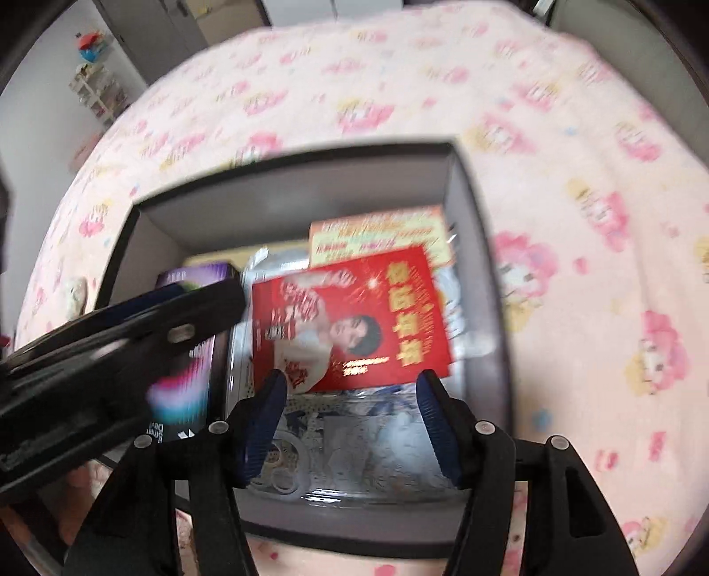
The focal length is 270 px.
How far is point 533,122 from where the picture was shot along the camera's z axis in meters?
0.262

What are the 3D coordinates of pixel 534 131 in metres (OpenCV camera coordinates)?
(0.253, -0.237, 0.258)

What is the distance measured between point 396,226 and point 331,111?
266 mm

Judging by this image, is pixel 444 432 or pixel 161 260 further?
pixel 161 260

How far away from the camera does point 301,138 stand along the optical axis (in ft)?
1.052

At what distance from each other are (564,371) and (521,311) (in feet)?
0.212

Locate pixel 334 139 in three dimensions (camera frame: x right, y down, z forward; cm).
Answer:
(-2.2, -21.2, 30.9)

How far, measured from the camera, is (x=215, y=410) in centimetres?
17.9

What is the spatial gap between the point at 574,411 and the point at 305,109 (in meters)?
0.507

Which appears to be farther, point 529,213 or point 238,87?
point 238,87

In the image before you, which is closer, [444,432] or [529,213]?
[444,432]

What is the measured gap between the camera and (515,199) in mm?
231

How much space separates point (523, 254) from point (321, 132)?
0.294 metres

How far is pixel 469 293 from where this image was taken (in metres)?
0.178

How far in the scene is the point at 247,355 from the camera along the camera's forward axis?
19.3cm

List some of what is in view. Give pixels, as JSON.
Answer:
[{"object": "pink cartoon-print bedsheet", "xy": [576, 133]}]

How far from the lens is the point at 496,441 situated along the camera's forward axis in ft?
0.215

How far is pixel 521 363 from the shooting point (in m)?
0.180
